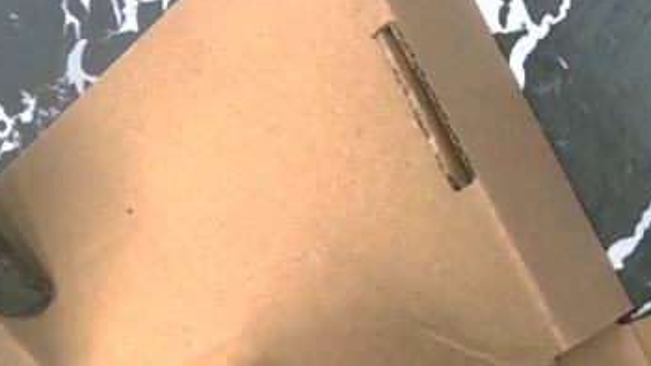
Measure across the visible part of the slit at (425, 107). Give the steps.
Real span: about 3.1 cm
Edge pixels: (384, 25), (466, 187)
Apparent span = sqrt((466 - 384)^2 + (187 - 25)^2) = 182 px
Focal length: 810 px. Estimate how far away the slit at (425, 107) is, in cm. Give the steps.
Distance = focal length * real span / apparent span = 810 * 3.1 / 182 = 13.8 cm
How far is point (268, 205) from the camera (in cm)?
15.1
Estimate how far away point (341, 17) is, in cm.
13.8
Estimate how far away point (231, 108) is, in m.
0.152
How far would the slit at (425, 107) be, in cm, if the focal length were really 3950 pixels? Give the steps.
Distance = focal length * real span / apparent span = 3950 * 3.1 / 182 = 67.3 cm
